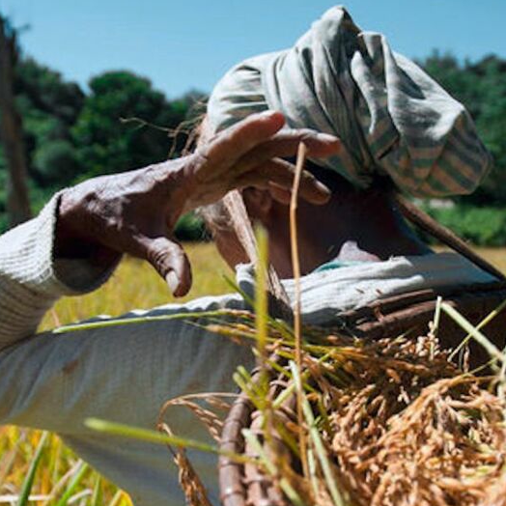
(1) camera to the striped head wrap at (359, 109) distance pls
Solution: The striped head wrap at (359, 109) has a depth from the camera of 840 mm.
